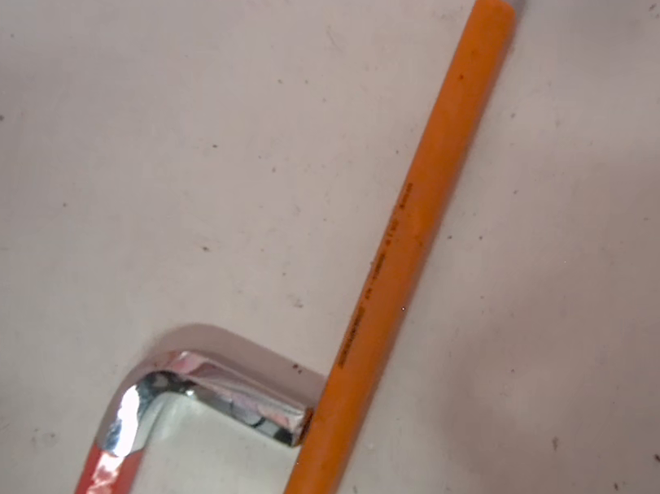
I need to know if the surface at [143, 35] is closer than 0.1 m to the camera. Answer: No.
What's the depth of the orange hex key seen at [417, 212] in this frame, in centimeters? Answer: Around 12.7 cm.
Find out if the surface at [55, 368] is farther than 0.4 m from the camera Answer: No.
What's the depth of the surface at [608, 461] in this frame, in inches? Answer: Around 4.5 in.
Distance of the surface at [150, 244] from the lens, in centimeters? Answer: Around 16.3 cm.
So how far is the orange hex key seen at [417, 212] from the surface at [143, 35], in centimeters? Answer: Around 9.5 cm.
